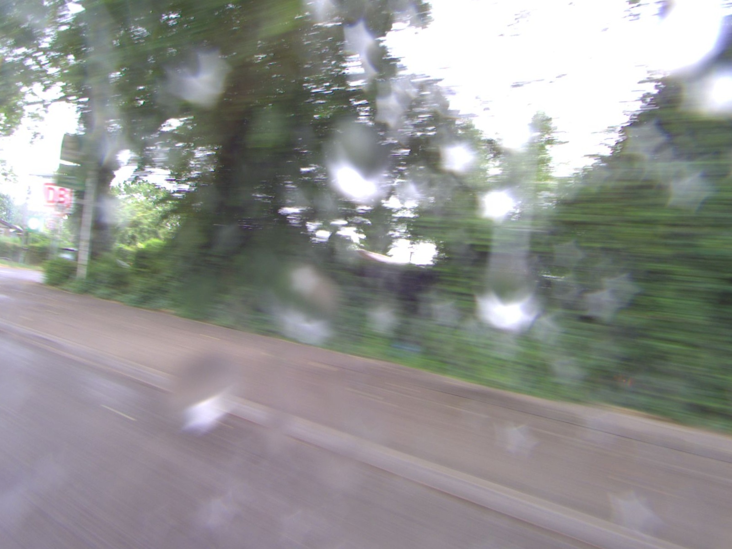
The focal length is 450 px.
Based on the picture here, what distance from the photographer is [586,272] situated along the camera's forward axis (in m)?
7.76

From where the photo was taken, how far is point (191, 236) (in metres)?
12.0

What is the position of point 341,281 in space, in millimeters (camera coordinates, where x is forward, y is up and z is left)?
(11044, -158, 591)

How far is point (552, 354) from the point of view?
723 cm

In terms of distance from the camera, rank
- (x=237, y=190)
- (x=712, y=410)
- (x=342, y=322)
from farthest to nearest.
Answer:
(x=237, y=190) → (x=342, y=322) → (x=712, y=410)

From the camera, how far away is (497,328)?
764 centimetres

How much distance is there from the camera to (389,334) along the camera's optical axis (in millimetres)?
9195

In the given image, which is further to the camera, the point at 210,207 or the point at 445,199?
the point at 445,199

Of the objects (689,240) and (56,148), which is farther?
(56,148)

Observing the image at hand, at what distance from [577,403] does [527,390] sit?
0.74 metres

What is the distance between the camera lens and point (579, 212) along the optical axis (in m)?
7.31

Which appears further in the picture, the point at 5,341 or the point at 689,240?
the point at 5,341

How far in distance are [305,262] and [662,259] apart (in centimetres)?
703

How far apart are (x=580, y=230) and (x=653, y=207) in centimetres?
100

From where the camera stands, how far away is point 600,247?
694 centimetres

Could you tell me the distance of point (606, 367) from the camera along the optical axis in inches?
275

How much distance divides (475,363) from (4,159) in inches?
1772

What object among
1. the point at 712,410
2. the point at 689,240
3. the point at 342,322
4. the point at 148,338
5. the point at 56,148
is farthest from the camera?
the point at 56,148

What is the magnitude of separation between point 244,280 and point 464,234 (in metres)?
5.89

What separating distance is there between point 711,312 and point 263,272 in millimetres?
8717

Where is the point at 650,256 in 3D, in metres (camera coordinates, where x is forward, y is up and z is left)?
(6.68, 0.25, -4.15)

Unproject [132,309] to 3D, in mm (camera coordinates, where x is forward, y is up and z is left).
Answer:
(12567, -938, 6592)

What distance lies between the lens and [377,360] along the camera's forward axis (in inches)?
354
